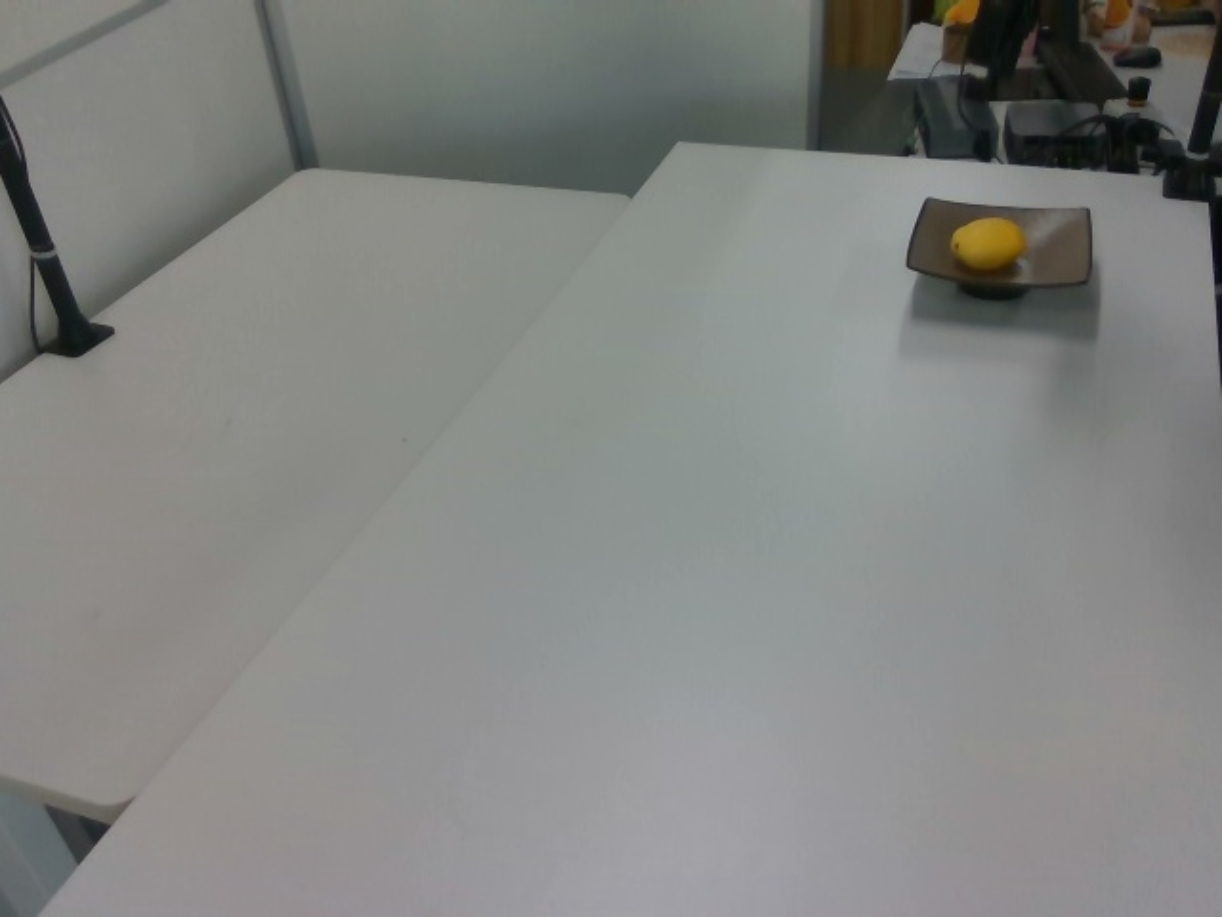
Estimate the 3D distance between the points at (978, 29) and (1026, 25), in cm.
10.7
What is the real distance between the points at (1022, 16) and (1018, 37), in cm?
7.9
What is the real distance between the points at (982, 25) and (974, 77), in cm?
5.6
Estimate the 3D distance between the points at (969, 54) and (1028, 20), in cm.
10.3
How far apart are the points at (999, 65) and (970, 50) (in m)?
0.127
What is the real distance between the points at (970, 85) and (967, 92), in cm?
0.9
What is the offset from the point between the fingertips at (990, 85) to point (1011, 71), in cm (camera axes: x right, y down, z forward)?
3.0, -2.2, 2.4
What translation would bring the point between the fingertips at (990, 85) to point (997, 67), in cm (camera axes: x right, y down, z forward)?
1.8, -2.8, 3.0
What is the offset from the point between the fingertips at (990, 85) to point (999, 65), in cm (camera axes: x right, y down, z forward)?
1.9, -2.9, 2.8
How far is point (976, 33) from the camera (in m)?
1.122
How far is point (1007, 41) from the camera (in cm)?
113.9
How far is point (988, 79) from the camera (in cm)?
116.1
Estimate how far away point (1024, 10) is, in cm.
113.5
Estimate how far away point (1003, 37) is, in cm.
114.0
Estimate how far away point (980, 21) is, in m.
1.116
